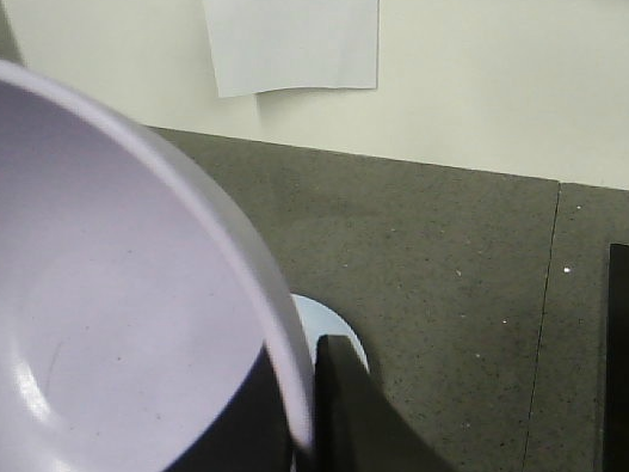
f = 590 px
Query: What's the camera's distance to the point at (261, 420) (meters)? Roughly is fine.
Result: 0.08
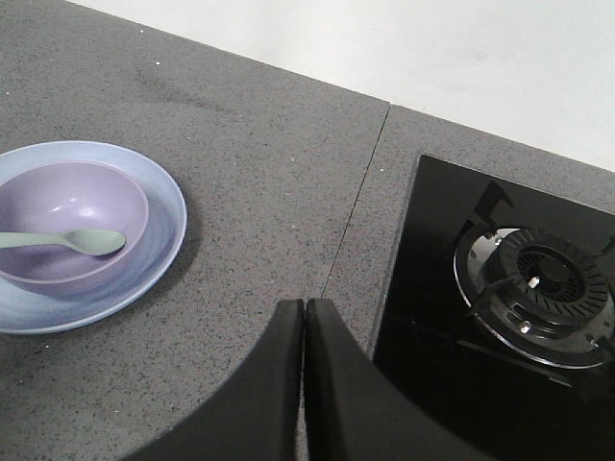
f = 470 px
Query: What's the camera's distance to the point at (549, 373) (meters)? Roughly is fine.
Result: 0.42
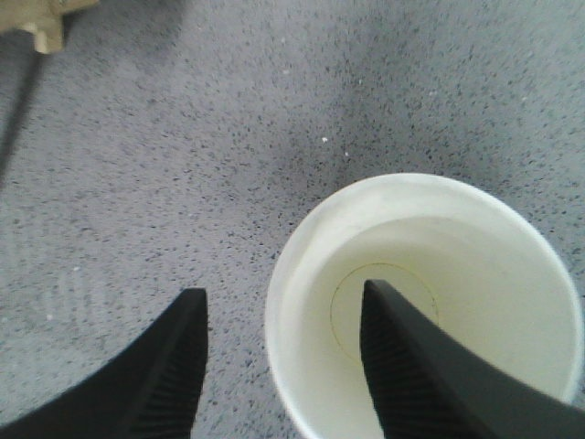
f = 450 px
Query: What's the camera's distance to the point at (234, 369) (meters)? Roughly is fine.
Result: 0.26
